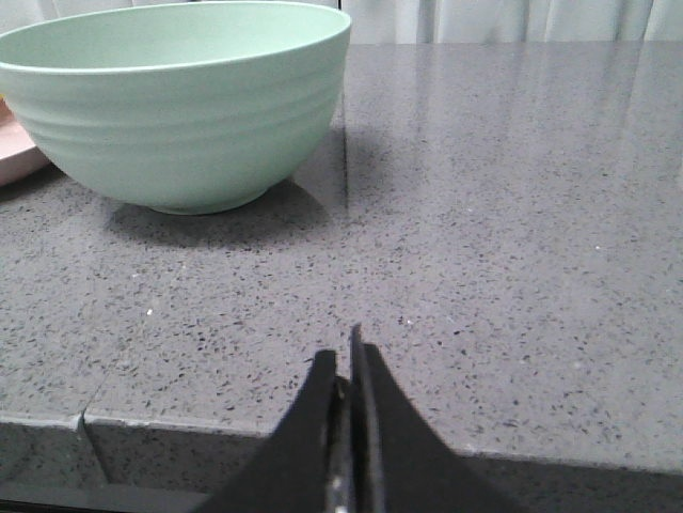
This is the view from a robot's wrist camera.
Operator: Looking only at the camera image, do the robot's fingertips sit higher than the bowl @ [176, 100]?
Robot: no
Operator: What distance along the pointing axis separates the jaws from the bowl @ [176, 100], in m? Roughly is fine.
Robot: 0.14
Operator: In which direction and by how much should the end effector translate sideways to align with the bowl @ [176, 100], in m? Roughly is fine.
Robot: left: 0.07
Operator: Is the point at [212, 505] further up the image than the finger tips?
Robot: no
